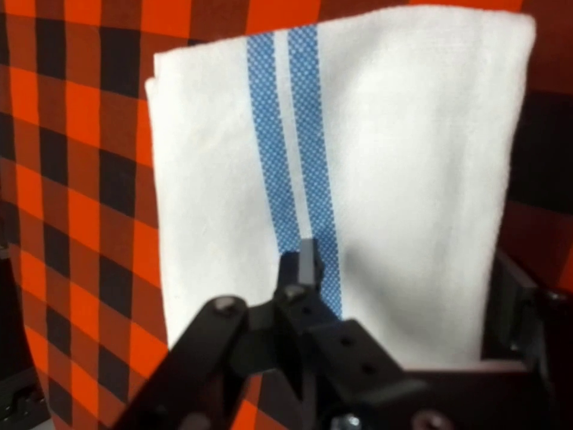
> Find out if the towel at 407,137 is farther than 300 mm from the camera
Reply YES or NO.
NO
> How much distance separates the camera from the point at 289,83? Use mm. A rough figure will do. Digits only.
149
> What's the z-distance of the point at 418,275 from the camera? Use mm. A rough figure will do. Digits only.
150
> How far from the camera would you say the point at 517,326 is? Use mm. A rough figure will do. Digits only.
130
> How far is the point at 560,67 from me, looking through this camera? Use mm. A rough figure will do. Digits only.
142
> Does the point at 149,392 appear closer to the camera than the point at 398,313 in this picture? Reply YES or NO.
YES
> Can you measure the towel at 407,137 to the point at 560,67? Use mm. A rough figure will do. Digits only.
58
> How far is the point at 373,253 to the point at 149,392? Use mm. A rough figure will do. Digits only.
92
